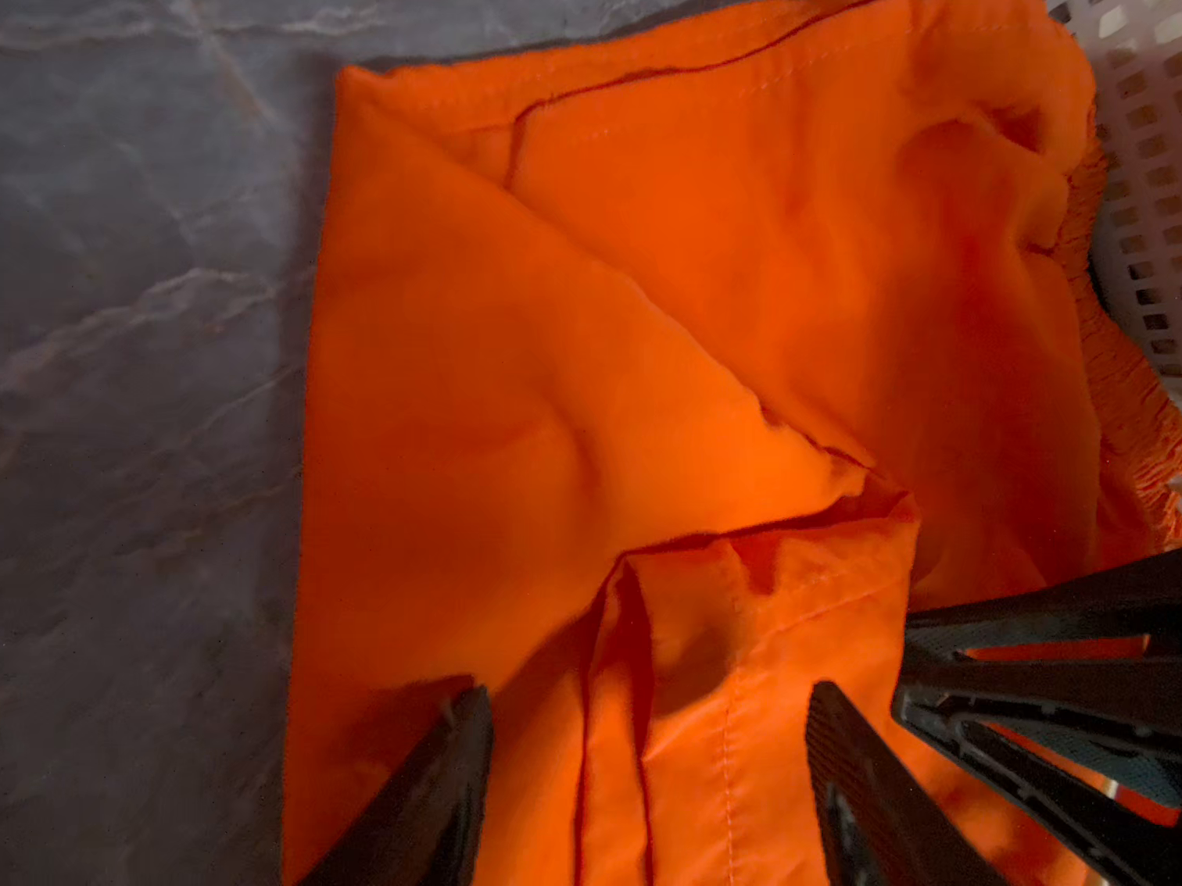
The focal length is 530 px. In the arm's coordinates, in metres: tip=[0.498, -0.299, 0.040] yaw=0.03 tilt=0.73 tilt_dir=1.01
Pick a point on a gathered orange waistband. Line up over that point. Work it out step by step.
Gathered orange waistband: at (1122, 371)
Going straight down, the gripper lands at: (621, 698)
Offset right in the image ≈ 0.204 m
Offset up in the image ≈ 0.078 m
Image right, in the arm's axes = (cos(yaw), sin(yaw)) = (cos(0.03), sin(0.03)) = (1.000, 0.030)
Image up, in the arm's axes = (-sin(yaw), cos(yaw)) = (-0.030, 1.000)
Move = offset right × image right + offset up × image up = 0.204 × (1.000, 0.030) + 0.078 × (-0.030, 1.000) = (0.202, 0.084) m
Target = tip + move = (0.498, -0.299) + (0.202, 0.084) = (0.700, -0.215) m
Distance to move = √(0.202² + 0.084²) = 0.219 m
Lined up before moving (within 0.02 m)? 0.219 ≥ 0.02, so no
